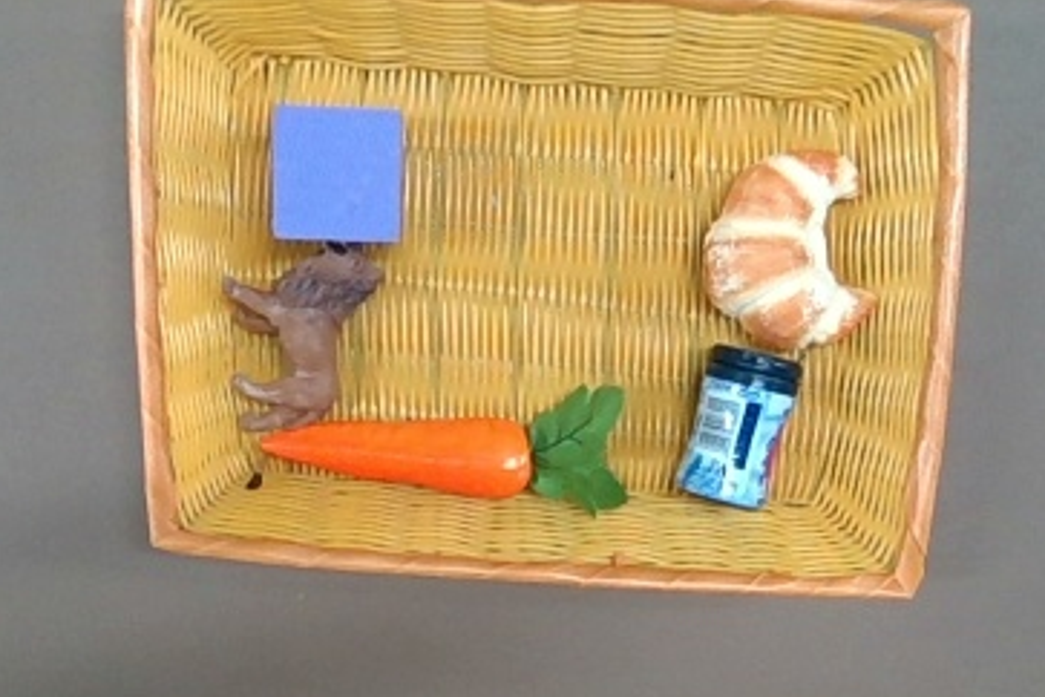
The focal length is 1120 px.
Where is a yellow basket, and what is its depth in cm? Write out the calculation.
Position in the image: (942, 272)
Edge pixels: (133, 255), (958, 301)
Span in pixels = √((958 - 133)² + (301 - 255)²) = 826 px
True span ≈ 39.2 cm
Depth = focal length × true span / span in pixels = 1120 × 39.2 / 826 = 53.2 cm
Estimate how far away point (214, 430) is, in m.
0.579
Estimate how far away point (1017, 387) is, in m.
0.599
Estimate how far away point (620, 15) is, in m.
0.517
